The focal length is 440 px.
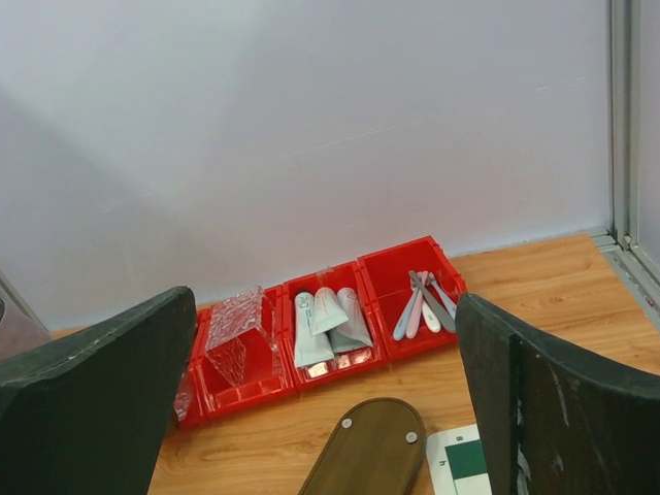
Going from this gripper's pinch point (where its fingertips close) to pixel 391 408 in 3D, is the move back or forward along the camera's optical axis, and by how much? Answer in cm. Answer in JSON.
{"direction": "forward", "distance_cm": 33.8}

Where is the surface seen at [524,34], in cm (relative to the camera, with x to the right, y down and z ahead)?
(26.9, -29.4, 59.9)

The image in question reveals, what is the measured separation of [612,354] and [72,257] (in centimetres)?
93.8

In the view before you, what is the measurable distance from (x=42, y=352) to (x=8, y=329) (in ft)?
1.797

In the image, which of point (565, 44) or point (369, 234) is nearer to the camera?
point (565, 44)

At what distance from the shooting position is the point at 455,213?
74.3 centimetres

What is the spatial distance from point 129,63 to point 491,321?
74.7 cm

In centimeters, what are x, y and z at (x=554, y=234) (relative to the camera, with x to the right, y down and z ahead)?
(38.1, -2.2, 73.9)

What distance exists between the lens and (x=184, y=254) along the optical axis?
2.818ft

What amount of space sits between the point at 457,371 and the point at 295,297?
10.11 inches

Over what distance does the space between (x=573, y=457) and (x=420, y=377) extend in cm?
49.6

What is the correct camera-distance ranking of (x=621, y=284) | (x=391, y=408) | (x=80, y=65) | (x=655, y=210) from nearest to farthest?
(x=391, y=408)
(x=621, y=284)
(x=655, y=210)
(x=80, y=65)

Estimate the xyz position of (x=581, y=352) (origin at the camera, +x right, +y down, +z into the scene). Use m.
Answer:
(0.052, 0.022, 0.090)

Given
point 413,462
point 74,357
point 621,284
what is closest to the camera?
point 74,357

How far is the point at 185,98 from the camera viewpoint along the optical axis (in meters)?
0.709

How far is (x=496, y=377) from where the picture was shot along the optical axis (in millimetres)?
107

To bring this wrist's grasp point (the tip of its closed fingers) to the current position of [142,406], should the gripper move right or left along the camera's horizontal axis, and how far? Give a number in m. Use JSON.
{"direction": "left", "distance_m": 0.045}

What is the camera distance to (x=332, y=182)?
745mm

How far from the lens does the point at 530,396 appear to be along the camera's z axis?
88mm

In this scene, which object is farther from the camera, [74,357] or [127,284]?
[127,284]

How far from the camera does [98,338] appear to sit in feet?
0.321

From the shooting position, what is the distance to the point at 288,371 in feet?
1.838

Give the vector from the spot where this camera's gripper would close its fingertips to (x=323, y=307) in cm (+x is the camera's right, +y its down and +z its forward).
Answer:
(-0.6, 6.1, 42.8)

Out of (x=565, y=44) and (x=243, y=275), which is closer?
(x=565, y=44)

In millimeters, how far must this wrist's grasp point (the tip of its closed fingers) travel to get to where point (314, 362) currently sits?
409

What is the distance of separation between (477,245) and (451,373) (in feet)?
0.981

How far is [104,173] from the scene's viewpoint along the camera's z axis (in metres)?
0.796
